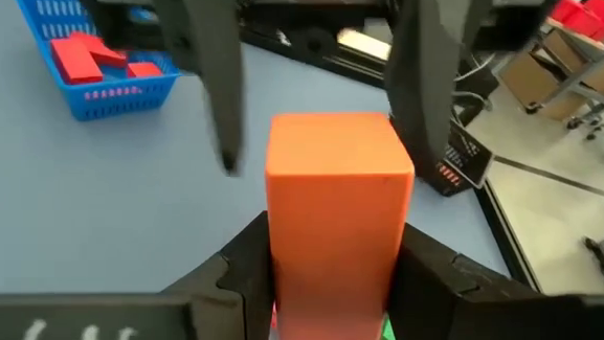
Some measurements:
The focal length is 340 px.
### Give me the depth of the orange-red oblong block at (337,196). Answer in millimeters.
~69 millimeters

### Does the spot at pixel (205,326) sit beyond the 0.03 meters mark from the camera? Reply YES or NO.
YES

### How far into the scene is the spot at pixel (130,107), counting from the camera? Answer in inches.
~13.6 inches

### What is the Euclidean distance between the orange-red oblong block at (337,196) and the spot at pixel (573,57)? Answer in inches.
~148.0 inches

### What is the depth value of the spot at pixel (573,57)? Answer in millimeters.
~2902 millimeters

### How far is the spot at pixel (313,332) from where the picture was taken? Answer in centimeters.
~9.3 centimeters

